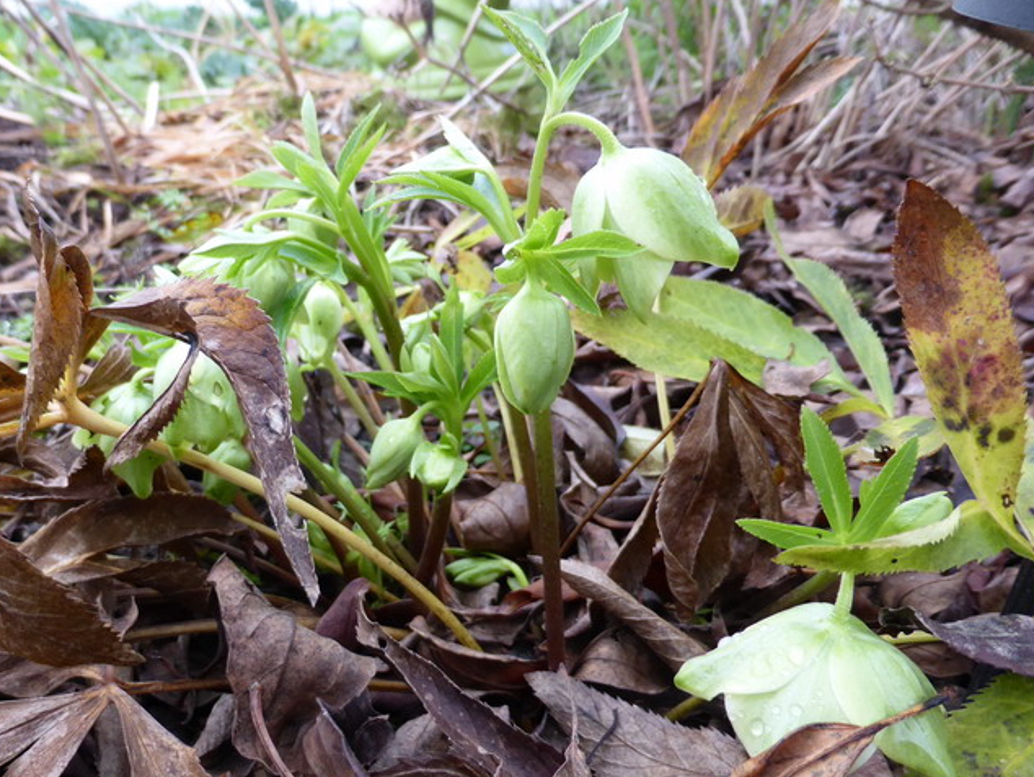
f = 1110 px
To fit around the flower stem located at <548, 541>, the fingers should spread 0.6 centimeters.
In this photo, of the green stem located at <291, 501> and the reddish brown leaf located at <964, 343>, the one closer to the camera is the reddish brown leaf.
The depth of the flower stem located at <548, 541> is 28.3 centimeters.
